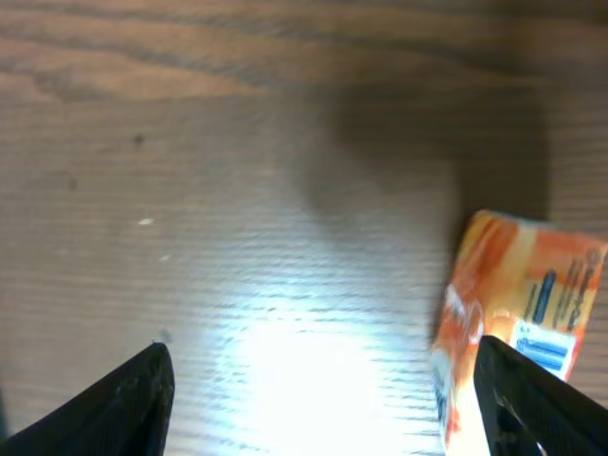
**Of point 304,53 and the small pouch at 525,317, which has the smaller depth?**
the small pouch at 525,317

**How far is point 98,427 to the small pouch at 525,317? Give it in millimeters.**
103 mm

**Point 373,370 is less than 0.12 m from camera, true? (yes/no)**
no

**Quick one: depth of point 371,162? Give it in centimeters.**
16.1 cm

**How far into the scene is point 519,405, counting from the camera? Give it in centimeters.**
7.3 cm

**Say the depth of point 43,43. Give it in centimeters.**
17.9 cm

